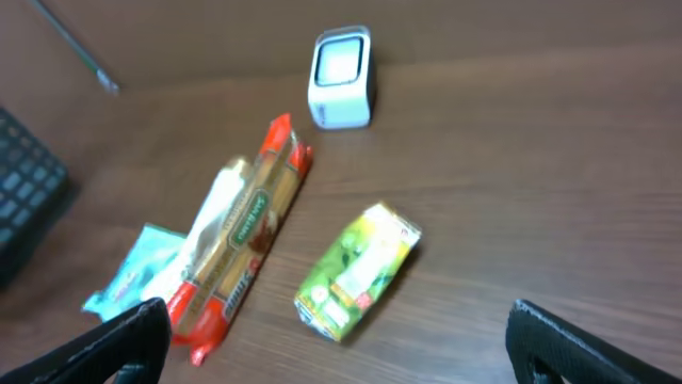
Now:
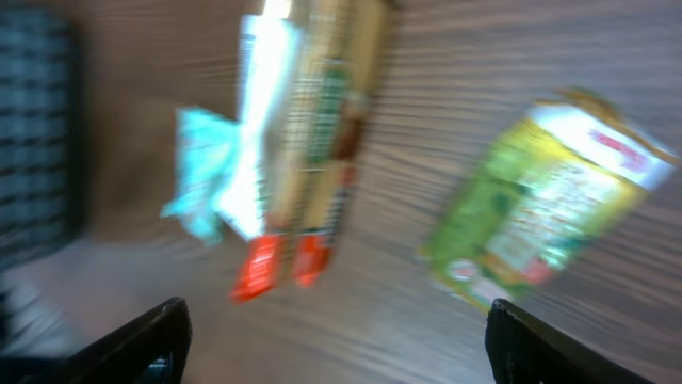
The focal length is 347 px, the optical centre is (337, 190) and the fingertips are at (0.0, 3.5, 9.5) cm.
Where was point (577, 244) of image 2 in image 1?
[385, 282]
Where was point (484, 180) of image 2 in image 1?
[338, 247]
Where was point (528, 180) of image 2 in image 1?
[360, 248]
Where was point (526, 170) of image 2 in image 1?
[359, 239]
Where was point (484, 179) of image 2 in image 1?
[338, 247]
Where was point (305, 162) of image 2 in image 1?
[231, 241]
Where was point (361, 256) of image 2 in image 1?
[252, 331]
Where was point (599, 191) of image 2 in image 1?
[392, 248]
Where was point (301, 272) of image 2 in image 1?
[204, 330]
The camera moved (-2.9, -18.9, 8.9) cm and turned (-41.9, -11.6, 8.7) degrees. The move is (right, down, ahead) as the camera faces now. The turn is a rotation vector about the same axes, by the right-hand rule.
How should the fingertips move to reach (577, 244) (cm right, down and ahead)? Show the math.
Match in image 1: (385, 282)
Lens distortion: small
With the camera's turn undone = (385, 282) rotated by (41.9, 11.6, -8.7) degrees = (465, -6)
Parallax in y = -6 - 244 = -250 px
Pixels from centre = -6 - 190 = -196 px
Depth = (focal length * move down - pixels from centre * move ahead) / parallax = (347 * (-18.9) - (-196) * 8.9) / (-250) = (-6558.3 - (-1744.4)) / (-250) = -4813.9 / (-250) = 19.3 cm
Right of the camera ~ 13.5 cm
Down from the camera ~ 3.0 cm
From the fingertips = (right, down, depth) - fingertips = (13.5, 3.0, 19.3) - (0.0, 3.5, 9.5) = (13.5, -0.5, 9.8) cm
Between the fingers? no
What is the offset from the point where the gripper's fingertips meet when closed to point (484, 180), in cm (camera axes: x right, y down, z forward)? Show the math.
Match in image 1: (338, 247)
Lens distortion: small
With the camera's turn undone = (338, 247) rotated by (41.9, 11.6, -8.7) degrees = (407, -41)
Parallax in y = -41 - 180 = -221 px
Pixels from centre = -41 - 190 = -231 px
Depth = (focal length * move down - pixels from centre * move ahead) / parallax = (347 * (-18.9) - (-231) * 8.9) / (-221) = (-6558.3 - (-2055.9)) / (-221) = -4502.4 / (-221) = 20.4 cm
Right of the camera = (x - centre x) * depth / focal length = (484 - 337) * 20.4 / 347 = 8.6 cm
Down from the camera = (y - centre y) * depth / focal length = (180 - 190) * 20.4 / 347 = -0.6 cm
From the fingertips = (right, down, depth) - fingertips = (8.6, -0.6, 20.4) - (0.0, 3.5, 9.5) = (8.6, -4.1, 10.9) cm
Between the fingers? no
